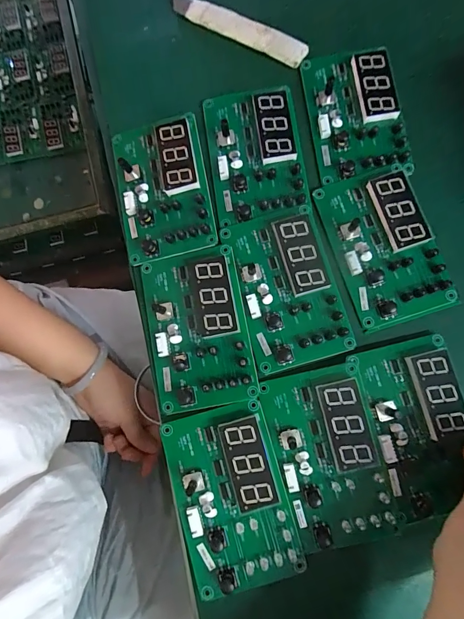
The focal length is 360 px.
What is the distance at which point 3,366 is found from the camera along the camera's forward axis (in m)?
0.28

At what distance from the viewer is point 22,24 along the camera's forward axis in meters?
0.75

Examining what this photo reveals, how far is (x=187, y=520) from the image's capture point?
249 mm

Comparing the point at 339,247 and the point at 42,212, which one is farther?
the point at 42,212

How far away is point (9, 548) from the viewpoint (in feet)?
0.76

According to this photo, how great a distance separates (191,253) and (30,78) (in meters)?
0.72

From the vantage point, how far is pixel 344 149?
300mm

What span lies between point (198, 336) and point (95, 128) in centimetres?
60.6

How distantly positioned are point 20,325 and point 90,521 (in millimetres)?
190

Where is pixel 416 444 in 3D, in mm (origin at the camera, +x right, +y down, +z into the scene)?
(132, 96, 255)

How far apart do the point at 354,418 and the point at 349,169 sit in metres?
0.19

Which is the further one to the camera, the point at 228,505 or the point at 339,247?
the point at 339,247

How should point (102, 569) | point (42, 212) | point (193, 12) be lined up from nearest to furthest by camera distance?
point (193, 12), point (102, 569), point (42, 212)

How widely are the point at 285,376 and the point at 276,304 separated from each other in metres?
0.06

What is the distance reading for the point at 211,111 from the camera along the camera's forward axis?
0.31 metres

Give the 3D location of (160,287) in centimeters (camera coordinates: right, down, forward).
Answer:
(-5.8, -1.8, 28.7)

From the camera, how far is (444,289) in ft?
0.90

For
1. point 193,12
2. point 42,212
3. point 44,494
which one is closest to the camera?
point 44,494

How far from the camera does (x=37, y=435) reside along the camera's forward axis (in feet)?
0.89

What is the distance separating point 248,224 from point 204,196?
42 millimetres

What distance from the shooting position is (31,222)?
65.5 centimetres

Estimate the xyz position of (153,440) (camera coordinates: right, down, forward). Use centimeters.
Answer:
(-8.9, 14.8, 40.3)

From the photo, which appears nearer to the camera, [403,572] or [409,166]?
[403,572]
